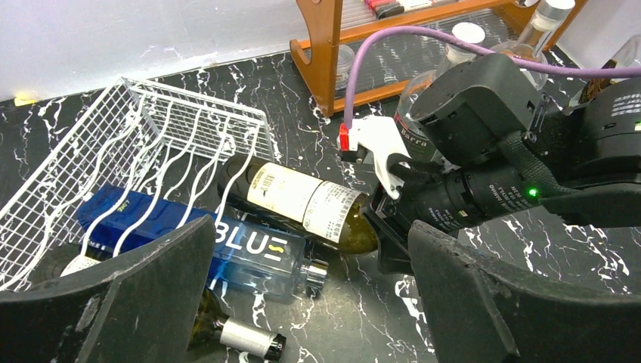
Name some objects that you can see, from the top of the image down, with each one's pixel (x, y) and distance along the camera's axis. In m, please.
- clear bottle: [549, 15], 0.365 m
- clear glass jar: [346, 55], 0.539 m
- wooden spice rack: [316, 57], 0.515 m
- dark green wine bottle: [326, 212], 0.363 m
- blue glass bottle: [273, 262], 0.370 m
- clear bottle: [279, 268], 0.367 m
- clear bottle: [211, 324], 0.356 m
- dark green wine bottle: [211, 324], 0.356 m

